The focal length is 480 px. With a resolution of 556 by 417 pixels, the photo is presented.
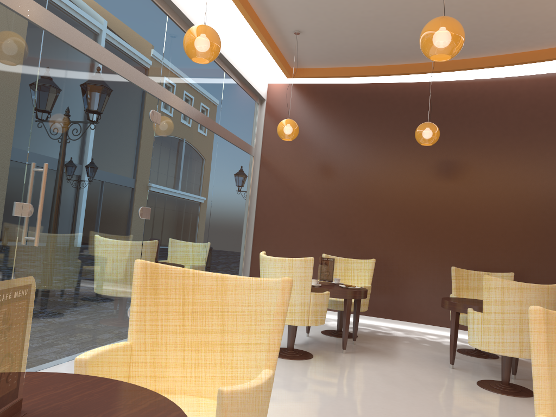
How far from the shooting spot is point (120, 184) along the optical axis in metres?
4.49

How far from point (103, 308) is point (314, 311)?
1962 mm

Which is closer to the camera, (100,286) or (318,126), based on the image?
(100,286)

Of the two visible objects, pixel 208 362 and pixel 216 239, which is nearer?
pixel 208 362

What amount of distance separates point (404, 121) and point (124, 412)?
22.9 feet

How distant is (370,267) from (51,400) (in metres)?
5.42

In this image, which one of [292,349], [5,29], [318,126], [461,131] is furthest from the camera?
[318,126]

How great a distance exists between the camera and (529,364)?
5.52 meters

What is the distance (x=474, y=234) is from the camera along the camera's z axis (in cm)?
697

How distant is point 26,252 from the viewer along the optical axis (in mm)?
3443

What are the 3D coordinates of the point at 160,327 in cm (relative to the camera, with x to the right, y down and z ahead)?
(-51, 51, 208)

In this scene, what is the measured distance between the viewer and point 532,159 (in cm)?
669

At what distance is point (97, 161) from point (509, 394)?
4.07 meters

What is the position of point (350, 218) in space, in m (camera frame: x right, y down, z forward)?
(1.16, 0.15, 7.68)

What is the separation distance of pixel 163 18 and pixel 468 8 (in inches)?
136

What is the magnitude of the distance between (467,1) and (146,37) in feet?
11.6

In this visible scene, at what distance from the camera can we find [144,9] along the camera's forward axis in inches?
183

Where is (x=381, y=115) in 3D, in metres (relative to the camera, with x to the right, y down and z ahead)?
(1.66, -1.47, 7.67)

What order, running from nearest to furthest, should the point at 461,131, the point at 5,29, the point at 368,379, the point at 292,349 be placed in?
the point at 5,29, the point at 368,379, the point at 292,349, the point at 461,131

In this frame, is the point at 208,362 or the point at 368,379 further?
the point at 368,379

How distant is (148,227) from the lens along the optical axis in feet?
16.4

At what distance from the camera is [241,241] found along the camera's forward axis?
780 cm

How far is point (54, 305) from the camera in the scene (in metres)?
3.75
